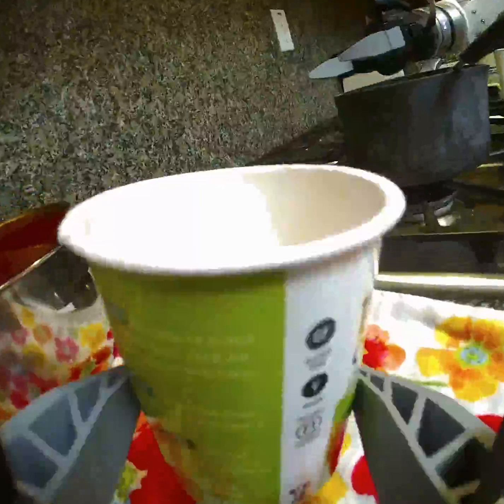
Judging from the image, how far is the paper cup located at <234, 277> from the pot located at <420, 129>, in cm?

about 29.7 centimetres

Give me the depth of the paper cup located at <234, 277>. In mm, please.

about 56 millimetres

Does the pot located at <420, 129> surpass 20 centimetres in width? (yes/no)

no

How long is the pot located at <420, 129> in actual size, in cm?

about 13.3 centimetres

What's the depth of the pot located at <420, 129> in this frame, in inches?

about 11.0 inches

